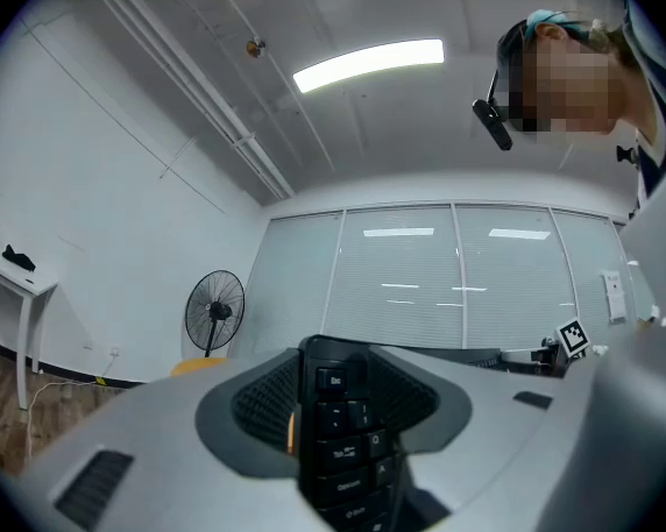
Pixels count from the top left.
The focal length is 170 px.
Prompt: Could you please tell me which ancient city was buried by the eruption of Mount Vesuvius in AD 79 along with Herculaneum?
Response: The city of Pompeii was buried by that eruption.

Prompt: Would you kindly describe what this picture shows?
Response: A wide-angle view from a gripper shows a black keyboard close up between its dark pads, with a fan, large windows with blinds, a bright ceiling light and a person wearing a head-mounted device in a white room.

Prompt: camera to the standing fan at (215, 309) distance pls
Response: 1.41 m.

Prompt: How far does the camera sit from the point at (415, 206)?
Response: 1.55 m.

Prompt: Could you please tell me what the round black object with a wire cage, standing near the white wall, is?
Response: It is an electric fan on a stand.

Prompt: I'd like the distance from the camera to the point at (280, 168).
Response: 2.31 m.

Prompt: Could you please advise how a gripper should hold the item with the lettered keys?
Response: Grip it gently by its edges, avoiding pressing the keys.

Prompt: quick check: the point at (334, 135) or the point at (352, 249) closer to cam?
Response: The point at (352, 249).

